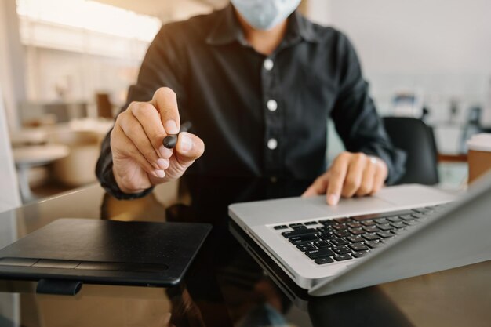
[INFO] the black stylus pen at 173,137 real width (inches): 0.5
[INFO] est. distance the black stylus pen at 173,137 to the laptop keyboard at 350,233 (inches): 10.7
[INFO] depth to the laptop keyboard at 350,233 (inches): 23.3
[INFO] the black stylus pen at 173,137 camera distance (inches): 23.3
